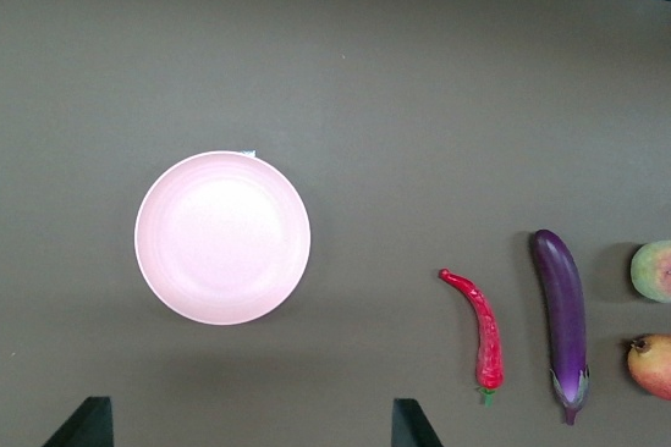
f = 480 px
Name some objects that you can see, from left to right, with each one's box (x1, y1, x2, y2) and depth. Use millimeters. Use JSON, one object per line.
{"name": "pink plate", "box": [134, 151, 310, 325], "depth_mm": 557}
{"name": "red chili pepper", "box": [439, 269, 504, 405], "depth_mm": 580}
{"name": "purple eggplant", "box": [532, 230, 589, 425], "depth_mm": 569}

